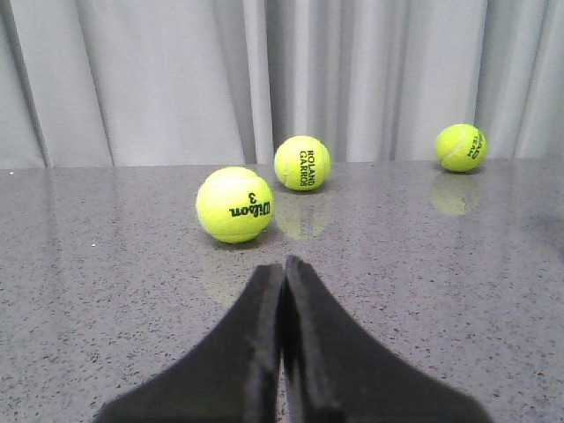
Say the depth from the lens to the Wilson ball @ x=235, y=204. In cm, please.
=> roughly 36 cm
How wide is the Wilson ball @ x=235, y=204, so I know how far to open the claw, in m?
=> roughly 0.07 m
